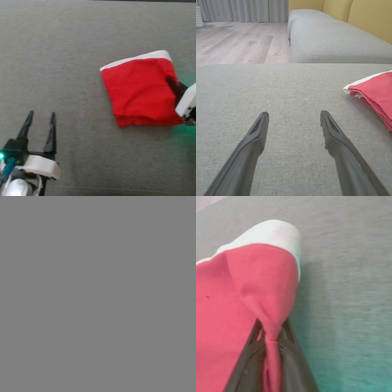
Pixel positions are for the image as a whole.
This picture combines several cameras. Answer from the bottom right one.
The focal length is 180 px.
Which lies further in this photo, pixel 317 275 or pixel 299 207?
pixel 299 207

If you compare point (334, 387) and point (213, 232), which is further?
point (213, 232)

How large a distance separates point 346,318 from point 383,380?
0.040 m

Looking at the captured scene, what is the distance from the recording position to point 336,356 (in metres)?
0.112

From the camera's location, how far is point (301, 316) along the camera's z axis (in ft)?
0.432

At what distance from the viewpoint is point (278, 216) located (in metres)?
0.194

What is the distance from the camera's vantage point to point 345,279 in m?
0.130

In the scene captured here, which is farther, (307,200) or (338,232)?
(307,200)

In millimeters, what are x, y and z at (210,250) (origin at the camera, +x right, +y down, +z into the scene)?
(-112, -59, 229)

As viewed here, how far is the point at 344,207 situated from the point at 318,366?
0.130 m

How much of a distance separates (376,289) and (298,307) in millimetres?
53

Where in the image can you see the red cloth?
(212, 322)

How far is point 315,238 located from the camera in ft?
0.512

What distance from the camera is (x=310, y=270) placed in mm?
144

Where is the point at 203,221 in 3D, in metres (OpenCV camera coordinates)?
(-0.153, -0.123, 0.288)

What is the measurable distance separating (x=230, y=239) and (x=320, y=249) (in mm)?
126

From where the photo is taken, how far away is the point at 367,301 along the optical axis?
118mm

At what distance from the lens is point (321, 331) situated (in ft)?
0.399
